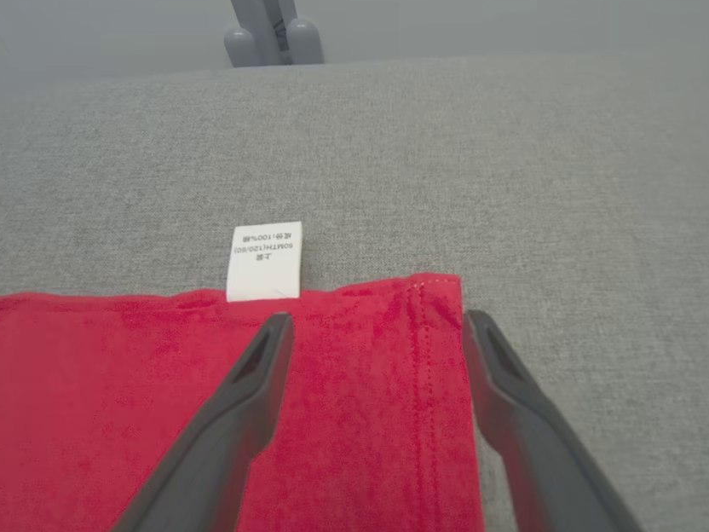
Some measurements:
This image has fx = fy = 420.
I want the depth gap: how far behind the small white care label located at x=264, y=260 is the surface at x=322, y=80, in centimeters? Roughly is fine. -> About 9 cm.
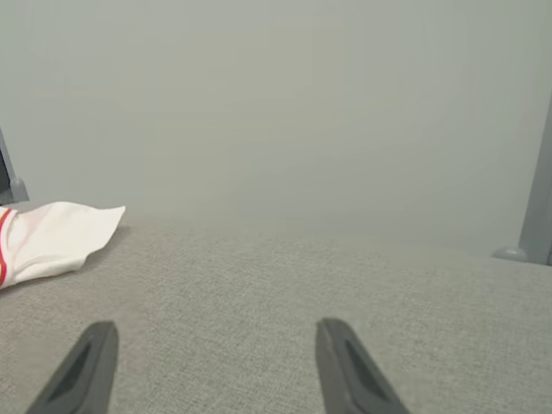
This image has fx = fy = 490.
I want the depth gap: how far behind the surface at x=320, y=266 is the plain pale wall located at x=270, y=44, in centimeters? Roughly is fine. -> About 35 cm.
